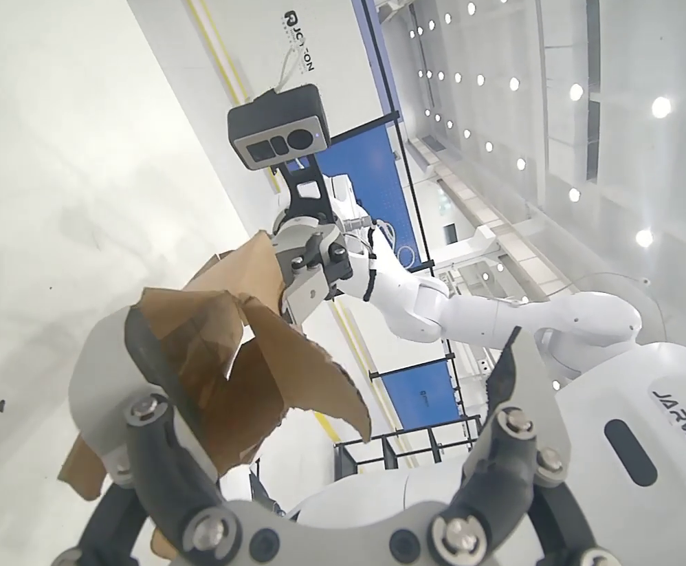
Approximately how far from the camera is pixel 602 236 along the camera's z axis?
14.782 feet

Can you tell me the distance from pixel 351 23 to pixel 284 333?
3.027 m

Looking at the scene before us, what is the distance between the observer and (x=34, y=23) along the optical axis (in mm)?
308

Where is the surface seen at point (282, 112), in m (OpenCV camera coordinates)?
(-0.040, -0.113, 0.227)

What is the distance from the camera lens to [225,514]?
0.056 metres

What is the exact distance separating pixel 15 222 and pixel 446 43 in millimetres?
7550

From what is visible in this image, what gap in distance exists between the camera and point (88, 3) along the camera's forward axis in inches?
15.64

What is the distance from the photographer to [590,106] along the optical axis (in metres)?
4.204

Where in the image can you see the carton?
(214, 358)

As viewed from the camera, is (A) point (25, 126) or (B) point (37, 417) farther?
(A) point (25, 126)

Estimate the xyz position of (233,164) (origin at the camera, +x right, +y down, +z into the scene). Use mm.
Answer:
(-745, -805, 2286)

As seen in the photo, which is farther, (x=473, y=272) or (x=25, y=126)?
(x=473, y=272)

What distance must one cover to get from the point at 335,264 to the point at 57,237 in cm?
24.8

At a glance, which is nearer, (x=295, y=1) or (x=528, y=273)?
(x=295, y=1)

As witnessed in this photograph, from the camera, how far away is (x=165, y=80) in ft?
1.743

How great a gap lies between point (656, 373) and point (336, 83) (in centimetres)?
290.0

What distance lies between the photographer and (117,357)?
0.274ft

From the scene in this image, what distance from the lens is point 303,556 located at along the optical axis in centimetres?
5.2
